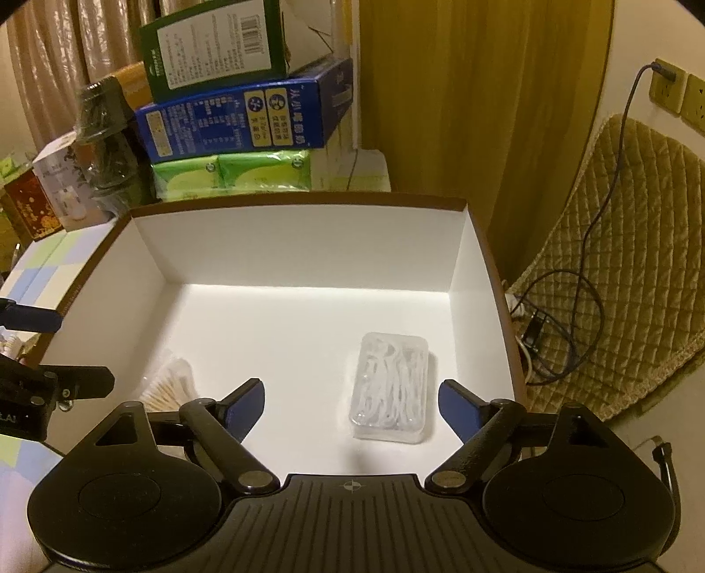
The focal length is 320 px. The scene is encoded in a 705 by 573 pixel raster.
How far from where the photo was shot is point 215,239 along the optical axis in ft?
0.995

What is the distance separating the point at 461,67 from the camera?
1.428 ft

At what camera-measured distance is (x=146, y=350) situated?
0.985 feet

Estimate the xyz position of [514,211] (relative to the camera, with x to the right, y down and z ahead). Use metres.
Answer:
(0.376, -0.217, 0.671)

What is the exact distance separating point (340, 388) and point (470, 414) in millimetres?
180

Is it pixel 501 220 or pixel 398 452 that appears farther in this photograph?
pixel 501 220

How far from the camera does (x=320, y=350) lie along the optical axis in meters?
0.298

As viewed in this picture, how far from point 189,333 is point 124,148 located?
1.090ft

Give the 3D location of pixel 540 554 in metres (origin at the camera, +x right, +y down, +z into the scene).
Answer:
(0.029, 0.038, 0.034)

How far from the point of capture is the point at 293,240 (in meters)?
0.297

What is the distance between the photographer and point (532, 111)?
1.588 ft

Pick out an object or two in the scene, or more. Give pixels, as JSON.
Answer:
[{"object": "white printed box", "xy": [66, 184]}]

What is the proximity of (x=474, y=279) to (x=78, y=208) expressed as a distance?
25.93 inches

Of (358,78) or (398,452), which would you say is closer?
(398,452)

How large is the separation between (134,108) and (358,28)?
371 mm

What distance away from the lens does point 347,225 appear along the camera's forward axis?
28.0 cm

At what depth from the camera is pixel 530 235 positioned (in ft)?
2.369

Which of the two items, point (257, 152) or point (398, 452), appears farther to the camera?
point (257, 152)
